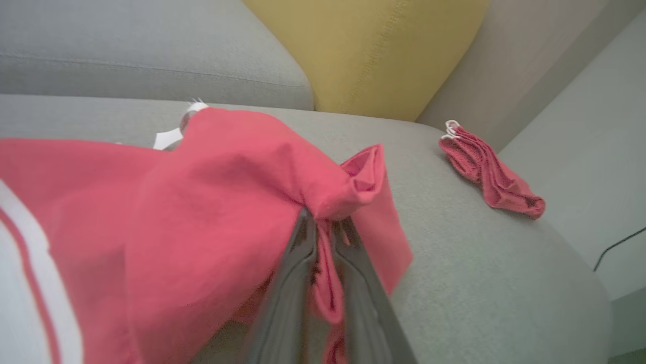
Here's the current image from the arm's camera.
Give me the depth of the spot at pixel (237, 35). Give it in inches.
Approx. 20.0 in

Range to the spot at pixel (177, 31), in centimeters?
Approx. 42.2 cm

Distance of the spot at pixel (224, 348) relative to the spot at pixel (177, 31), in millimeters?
Approx. 499 mm

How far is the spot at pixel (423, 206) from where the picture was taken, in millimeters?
Approx. 283 mm

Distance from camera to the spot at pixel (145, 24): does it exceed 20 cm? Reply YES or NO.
YES

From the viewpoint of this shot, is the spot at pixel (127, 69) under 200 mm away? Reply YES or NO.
NO

